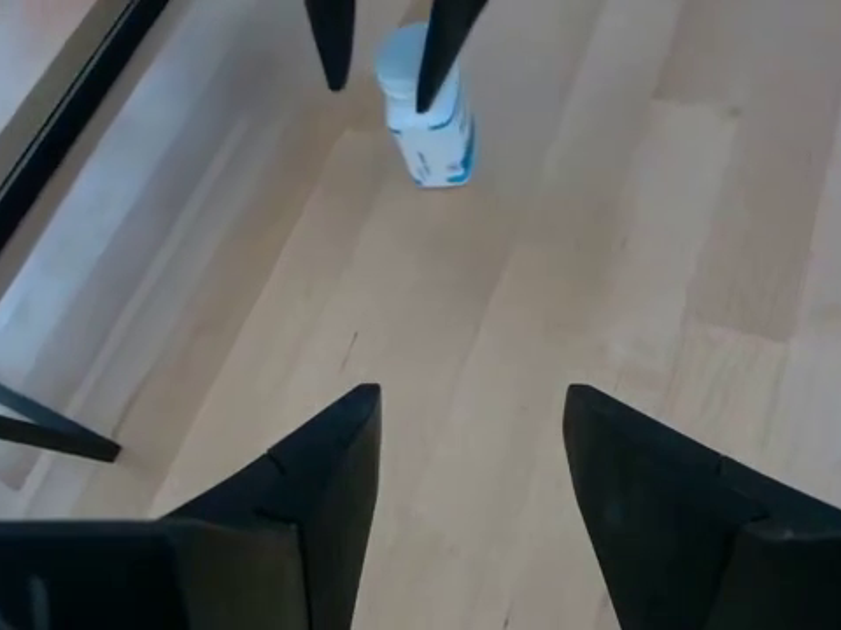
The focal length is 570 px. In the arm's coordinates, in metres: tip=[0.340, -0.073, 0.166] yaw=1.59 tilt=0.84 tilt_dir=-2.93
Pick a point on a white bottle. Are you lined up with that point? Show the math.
White bottle: pixel (433, 133)
Where the gripper would land if lowered vertically: (526, 528)
Error right in the picture ≈ -0.031 m
Error up in the picture ≈ 0.206 m
Picture right, in the arm's axes = (cos(yaw), sin(yaw)) = (cos(1.59), sin(1.59)) = (-0.019, 1.000)
Picture up, in the arm's axes = (-sin(yaw), cos(yaw)) = (-1.000, -0.019)
Move = error right × picture right + error up × picture up = -0.031 × (-0.019, 1.000) + 0.206 × (-1.000, -0.019) = (-0.205, -0.035) m
New position = tip + move = (0.340, -0.073) + (-0.205, -0.035) = (0.135, -0.108) m
Distance to move = √((-0.205)² + (-0.035)²) = 0.208 m
Lined up (within 0.02 m)? 0.208 ≥ 0.02, so no
